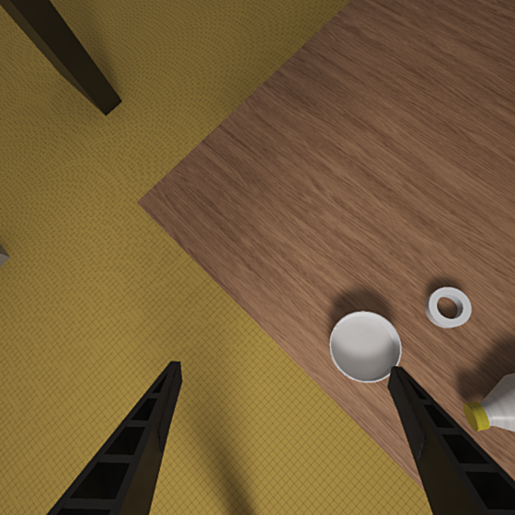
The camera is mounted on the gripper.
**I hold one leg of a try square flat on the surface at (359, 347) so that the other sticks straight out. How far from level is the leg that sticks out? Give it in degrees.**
Around 90 degrees.

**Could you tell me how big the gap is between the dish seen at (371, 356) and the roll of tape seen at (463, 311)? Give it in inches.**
Around 2.2 inches.

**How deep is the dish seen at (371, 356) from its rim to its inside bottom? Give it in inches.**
Around 1.3 inches.

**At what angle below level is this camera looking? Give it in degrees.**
Around 72 degrees.

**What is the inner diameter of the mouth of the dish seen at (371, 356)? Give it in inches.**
Around 3.3 inches.

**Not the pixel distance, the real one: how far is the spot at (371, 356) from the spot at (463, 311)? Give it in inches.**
Around 5.1 inches.

